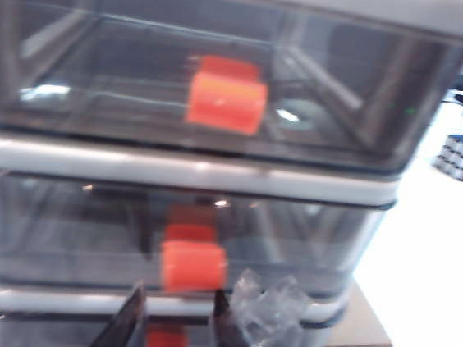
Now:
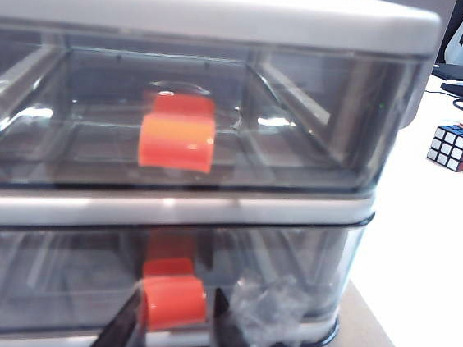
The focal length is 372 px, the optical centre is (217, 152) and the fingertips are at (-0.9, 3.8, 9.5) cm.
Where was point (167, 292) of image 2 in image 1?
[187, 256]
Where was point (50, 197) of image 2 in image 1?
[85, 148]
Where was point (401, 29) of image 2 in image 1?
[454, 7]
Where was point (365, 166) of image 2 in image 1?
[395, 151]
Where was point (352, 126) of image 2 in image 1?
[388, 107]
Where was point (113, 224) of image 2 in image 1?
[143, 182]
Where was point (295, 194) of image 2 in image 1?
[326, 170]
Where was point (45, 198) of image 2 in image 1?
[81, 149]
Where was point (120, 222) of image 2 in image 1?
[150, 181]
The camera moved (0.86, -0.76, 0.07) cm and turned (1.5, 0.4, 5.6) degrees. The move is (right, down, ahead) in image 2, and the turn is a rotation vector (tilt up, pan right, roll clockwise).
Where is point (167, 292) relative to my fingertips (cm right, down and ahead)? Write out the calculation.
Same point in image 1: (187, 256)
Lens distortion: small
Without the rotation = (187, 256) rotated by (-1.5, -0.4, -5.6) degrees = (195, 269)
Disparity in x = 195 − 167 = 28 px
Pixels from centre = 195 − 217 = -22 px
Depth = (focal length × move right − pixels from centre × move ahead) / disparity = (372 × 0.86 − (-22) × 0.07) / 28 = (319.92 − (-1.54)) / 28 = 321.46 / 28 = 11.5 cm
Right of the camera = (x − centre x) × depth / focal length = (167 − 217) × 11.5 / 372 = -1.5 cm
Down from the camera = (y − centre y) × depth / focal length = (292 − 152) × 11.5 / 372 = 4.3 cm
Offset = (right, down, depth) − fingertips = (-1.5, 4.3, 11.5) − (-0.9, 3.8, 9.5) = (-0.6, 0.5, 2.0) cm
Between the fingers? no
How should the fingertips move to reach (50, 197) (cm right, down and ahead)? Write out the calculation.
Same point in image 1: (85, 148)
Lens distortion: small
Without the rotation = (85, 148) rotated by (-1.5, -0.4, -5.6) degrees = (83, 171)
Disparity in x = 83 − 50 = 33 px
Pixels from centre = 83 − 217 = -134 px
Depth = (focal length × move right − pixels from centre × move ahead) / disparity = (372 × 0.86 − (-134) × 0.07) / 33 = (319.92 − (-9.38)) / 33 = 329.3 / 33 = 10.0 cm
Right of the camera = (x − centre x) × depth / focal length = (50 − 217) × 10.0 / 372 = -4.5 cm
Down from the camera = (y − centre y) × depth / focal length = (197 − 152) × 10.0 / 372 = 1.2 cm
Offset = (right, down, depth) − fingertips = (-4.5, 1.2, 10.0) − (-0.9, 3.8, 9.5) = (-3.6, -2.6, 0.5) cm
Between the fingers? no
